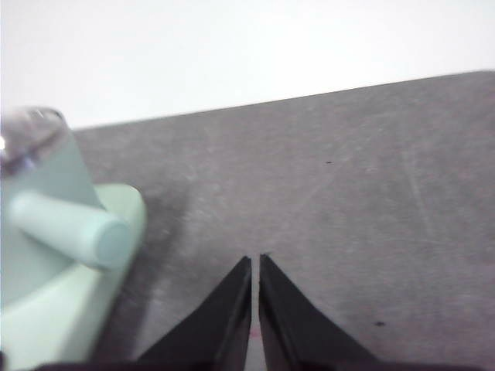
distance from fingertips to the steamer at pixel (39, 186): 18 cm
